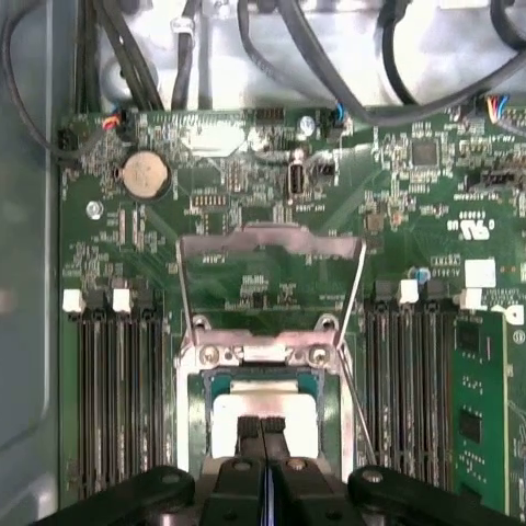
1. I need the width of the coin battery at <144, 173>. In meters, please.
Maybe 0.023 meters.
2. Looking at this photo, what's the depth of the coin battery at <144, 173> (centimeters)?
About 18.7 centimeters from the camera.
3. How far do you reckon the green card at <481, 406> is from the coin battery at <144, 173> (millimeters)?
It comes to 163 millimeters.
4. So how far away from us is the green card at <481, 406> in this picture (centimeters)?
About 16.2 centimeters.
